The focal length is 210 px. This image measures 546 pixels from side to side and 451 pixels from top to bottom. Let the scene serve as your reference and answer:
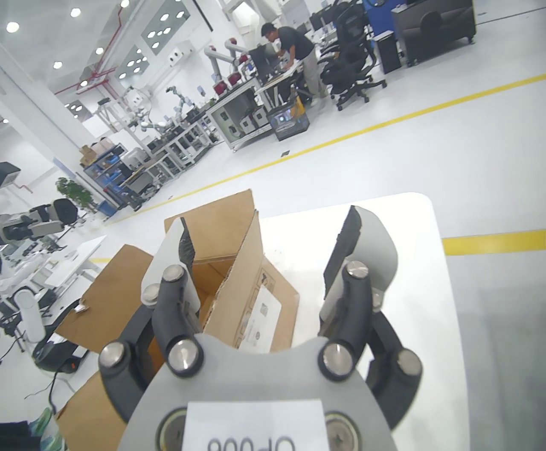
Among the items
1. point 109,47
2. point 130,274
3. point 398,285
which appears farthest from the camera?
point 109,47

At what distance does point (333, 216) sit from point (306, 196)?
1.213 m

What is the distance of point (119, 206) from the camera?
4.721 m

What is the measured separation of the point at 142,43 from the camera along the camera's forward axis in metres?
4.881

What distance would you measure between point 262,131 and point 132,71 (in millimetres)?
4907

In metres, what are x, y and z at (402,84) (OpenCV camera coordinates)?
(1.612, -1.560, 2.282)

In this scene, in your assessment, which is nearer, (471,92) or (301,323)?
(301,323)

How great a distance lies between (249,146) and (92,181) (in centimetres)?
357.0

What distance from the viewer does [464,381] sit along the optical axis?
0.231 meters

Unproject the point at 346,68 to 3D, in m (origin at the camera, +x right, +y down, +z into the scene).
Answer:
(0.958, -1.756, 2.328)

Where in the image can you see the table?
[386,221]

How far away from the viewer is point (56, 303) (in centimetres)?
329.5

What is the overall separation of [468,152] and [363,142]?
2.722ft

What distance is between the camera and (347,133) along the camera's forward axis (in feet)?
7.012

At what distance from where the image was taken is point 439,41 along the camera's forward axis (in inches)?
87.18

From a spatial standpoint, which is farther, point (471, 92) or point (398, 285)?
point (471, 92)

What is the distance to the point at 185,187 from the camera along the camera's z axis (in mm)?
3824

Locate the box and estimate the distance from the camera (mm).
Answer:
[231, 240], 396 mm

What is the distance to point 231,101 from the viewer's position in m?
3.359
